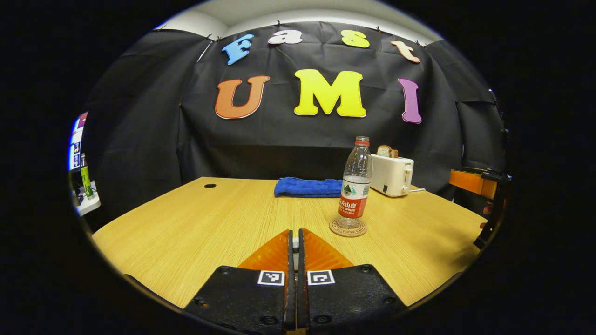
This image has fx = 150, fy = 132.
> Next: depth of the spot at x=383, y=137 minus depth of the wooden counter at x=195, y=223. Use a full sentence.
From the camera, the spot at x=383, y=137 is more distant than the wooden counter at x=195, y=223 by 348 mm.
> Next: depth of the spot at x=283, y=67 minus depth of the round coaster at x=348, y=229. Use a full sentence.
From the camera, the spot at x=283, y=67 is more distant than the round coaster at x=348, y=229 by 331 mm.
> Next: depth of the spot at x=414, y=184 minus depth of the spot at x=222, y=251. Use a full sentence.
From the camera, the spot at x=414, y=184 is more distant than the spot at x=222, y=251 by 440 mm.
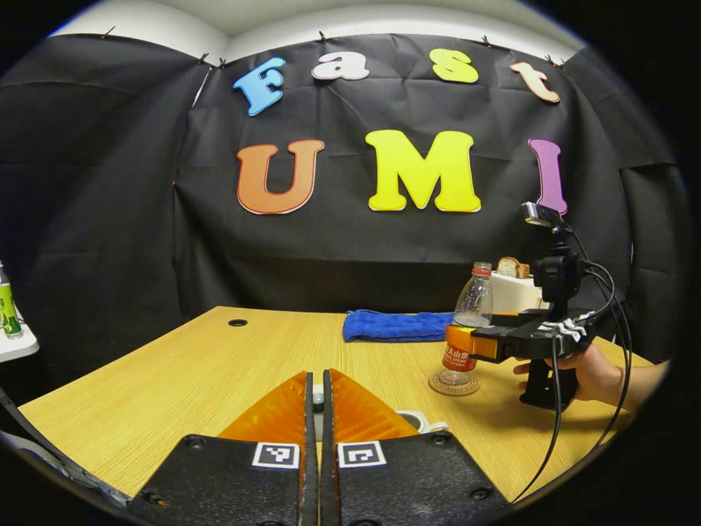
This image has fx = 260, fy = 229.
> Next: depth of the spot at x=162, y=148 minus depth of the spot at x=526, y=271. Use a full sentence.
From the camera, the spot at x=162, y=148 is more distant than the spot at x=526, y=271 by 91 mm.
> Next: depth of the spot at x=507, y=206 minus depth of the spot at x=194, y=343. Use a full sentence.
From the camera, the spot at x=507, y=206 is more distant than the spot at x=194, y=343 by 224 mm.
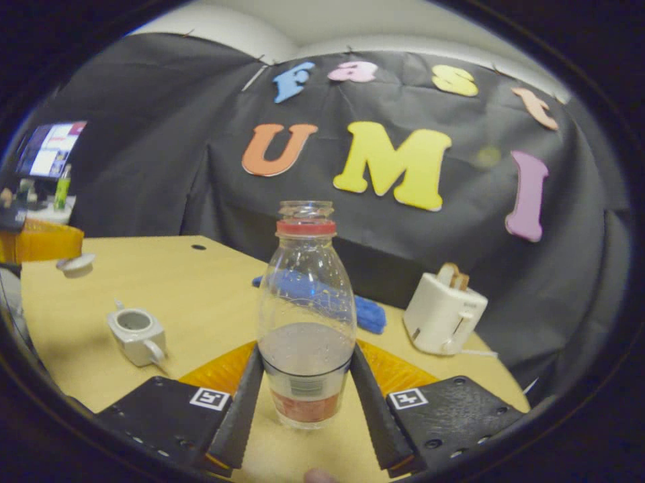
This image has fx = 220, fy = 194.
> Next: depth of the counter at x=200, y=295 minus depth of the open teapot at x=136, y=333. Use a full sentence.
From the camera, the counter at x=200, y=295 is more distant than the open teapot at x=136, y=333 by 264 mm.
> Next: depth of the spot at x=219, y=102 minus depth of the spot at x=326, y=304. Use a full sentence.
From the camera, the spot at x=219, y=102 is more distant than the spot at x=326, y=304 by 888 mm.
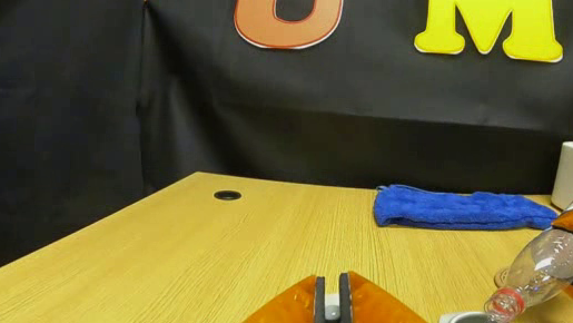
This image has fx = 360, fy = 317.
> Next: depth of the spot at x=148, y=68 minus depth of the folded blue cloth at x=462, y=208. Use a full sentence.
From the camera, the spot at x=148, y=68 is more distant than the folded blue cloth at x=462, y=208 by 277 mm.
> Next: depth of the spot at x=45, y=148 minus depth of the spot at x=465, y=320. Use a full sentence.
From the camera, the spot at x=45, y=148 is more distant than the spot at x=465, y=320 by 445 mm.
